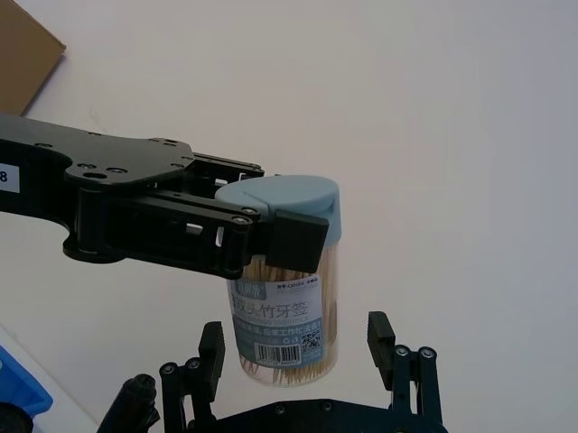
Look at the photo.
[request] Has point column 530, row 336 got more than 7in of space between it and the camera?
(a) No (b) Yes
[reply] (b) Yes
[request] how far between point column 22, row 248 and point column 322, row 239
(a) 62in (b) 29in
[reply] (b) 29in
[request] Estimate depth: point column 142, row 178.
(a) 9in (b) 5in (c) 18in (d) 33in
[reply] (b) 5in
[request] Need depth of point column 496, row 161 from the camera.
(a) 9in (b) 17in
[reply] (b) 17in
[request] Estimate how far from the lens point column 32, row 400 is.
(a) 16in (b) 62in (c) 32in
[reply] (a) 16in
[request] Point column 32, row 400 from point column 496, row 161, distance?
(a) 36in (b) 25in
[reply] (b) 25in
